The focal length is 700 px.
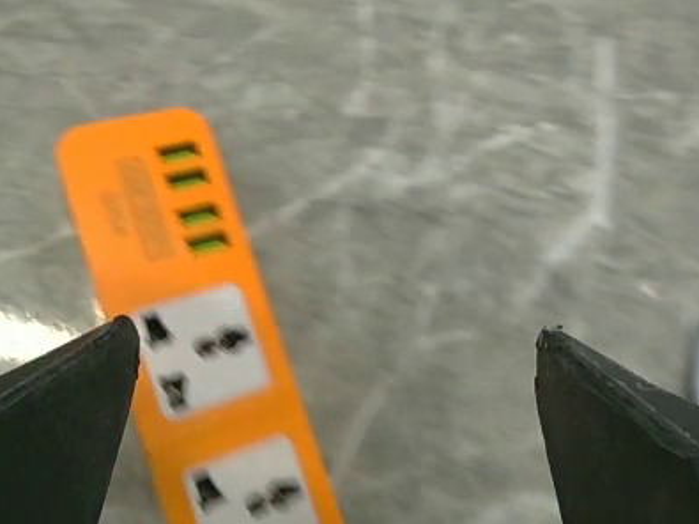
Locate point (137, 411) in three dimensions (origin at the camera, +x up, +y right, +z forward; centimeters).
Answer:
(-4.3, -6.1, 20.1)

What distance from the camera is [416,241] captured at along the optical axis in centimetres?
28.0

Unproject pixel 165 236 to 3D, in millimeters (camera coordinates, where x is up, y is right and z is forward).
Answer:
(8, -57, 216)

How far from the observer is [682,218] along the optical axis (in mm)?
332

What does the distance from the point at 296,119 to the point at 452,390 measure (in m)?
0.123

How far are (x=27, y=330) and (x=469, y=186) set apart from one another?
0.179 meters

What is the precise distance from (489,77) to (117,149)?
17.2cm

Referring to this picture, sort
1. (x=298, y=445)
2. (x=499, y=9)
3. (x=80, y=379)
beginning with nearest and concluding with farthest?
(x=80, y=379)
(x=298, y=445)
(x=499, y=9)

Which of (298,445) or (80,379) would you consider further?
(298,445)

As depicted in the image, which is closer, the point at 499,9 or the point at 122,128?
the point at 122,128

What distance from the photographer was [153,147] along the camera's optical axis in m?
0.221

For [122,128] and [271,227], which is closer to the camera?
[122,128]

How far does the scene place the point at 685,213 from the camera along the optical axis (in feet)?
1.094

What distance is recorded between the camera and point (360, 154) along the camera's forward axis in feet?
0.919

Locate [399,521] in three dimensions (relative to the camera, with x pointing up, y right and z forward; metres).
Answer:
(-0.094, 0.018, 0.251)

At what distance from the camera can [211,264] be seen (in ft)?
0.717

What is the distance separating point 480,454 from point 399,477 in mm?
35

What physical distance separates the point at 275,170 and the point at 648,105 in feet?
0.650

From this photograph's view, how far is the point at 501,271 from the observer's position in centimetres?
29.0

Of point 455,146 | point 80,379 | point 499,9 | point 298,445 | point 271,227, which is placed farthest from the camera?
point 499,9

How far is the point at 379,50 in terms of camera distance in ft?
0.968

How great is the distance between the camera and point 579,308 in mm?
299

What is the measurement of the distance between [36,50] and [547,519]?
26.0 cm
